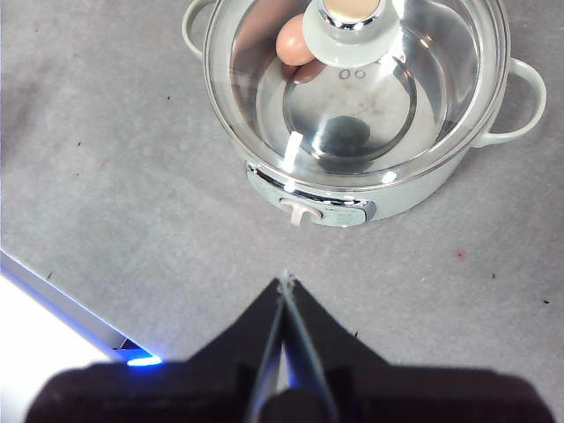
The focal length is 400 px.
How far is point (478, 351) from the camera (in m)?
0.383
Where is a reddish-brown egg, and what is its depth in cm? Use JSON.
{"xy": [293, 50], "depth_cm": 38.8}
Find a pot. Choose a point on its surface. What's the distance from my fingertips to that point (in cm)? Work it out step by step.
Where the fingertips would meet: at (288, 287), depth ≈ 13.4 cm
Pot: at (347, 137), depth ≈ 41.7 cm
Forward = object depth − fingertip depth = 41.7 − 13.4 = 28.3 cm
Right of the fingertips ≈ 6.1 cm
Down from the fingertips ≈ -10.3 cm
Total distance = √(forward² + right² + down²) = √(28.3² + 6.1² + (-10.3)²) = 30.7 cm
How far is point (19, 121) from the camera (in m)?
0.497
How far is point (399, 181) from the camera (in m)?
0.293
